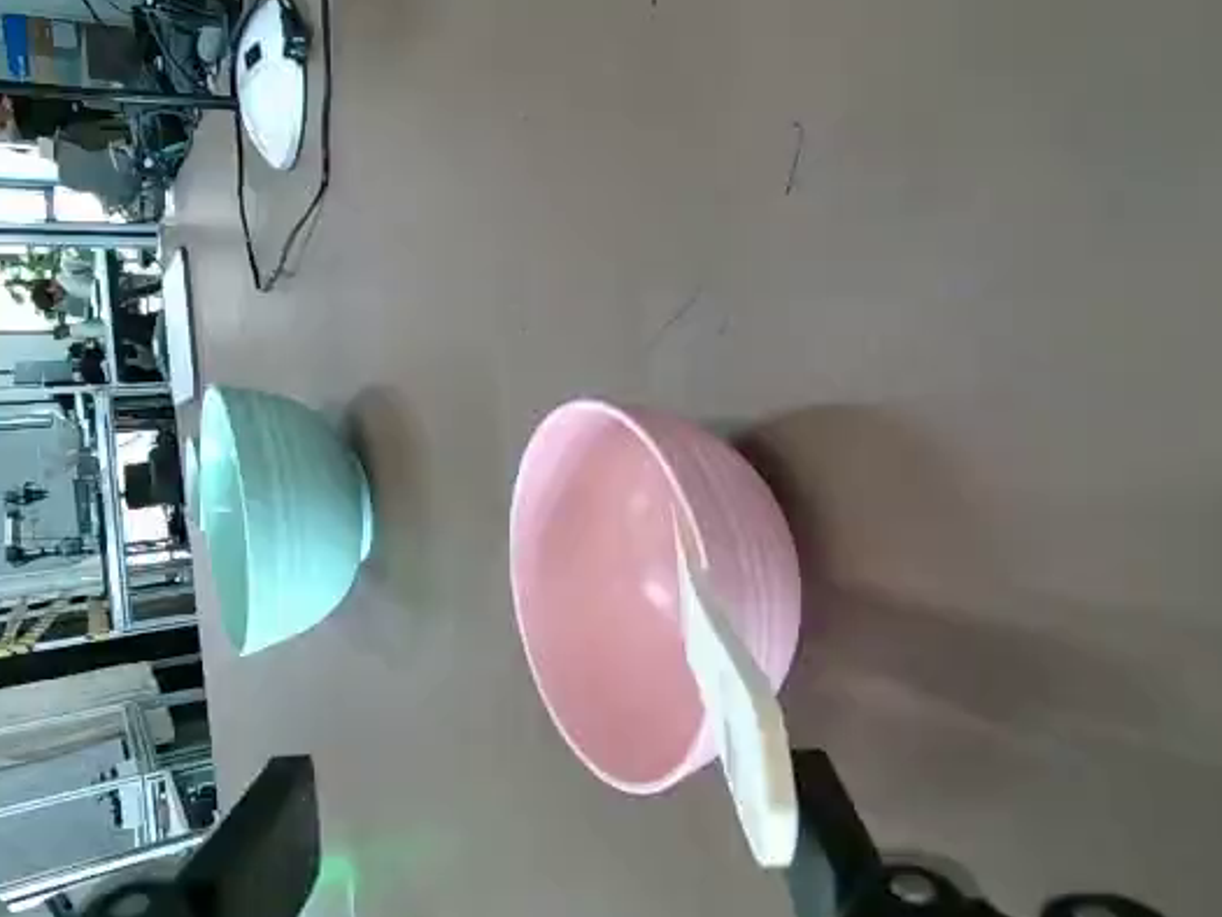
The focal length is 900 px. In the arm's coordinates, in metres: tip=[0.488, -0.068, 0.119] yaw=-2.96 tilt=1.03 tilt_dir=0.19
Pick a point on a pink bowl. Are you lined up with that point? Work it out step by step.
Pink bowl: at (606, 471)
Where the gripper would land if lowered straight down: (1011, 637)
Offset right in the picture ≈ -0.136 m
Offset up in the picture ≈ 0.027 m
Picture right, in the arm's axes = (cos(yaw), sin(yaw)) = (cos(-2.96), sin(-2.96)) = (-0.984, -0.181)
Picture up, in the arm's axes = (-sin(yaw), cos(yaw)) = (0.181, -0.984)
Move = offset right × picture right + offset up × picture up = -0.136 × (-0.984, -0.181) + 0.027 × (0.181, -0.984) = (0.139, -0.002) m
Target = tip + move = (0.488, -0.068) + (0.139, -0.002) = (0.627, -0.070) m
Length of the move = √(0.139² + (-0.002)²) = 0.139 m
Lined up (within 0.02 m)? 0.139 ≥ 0.02, so no
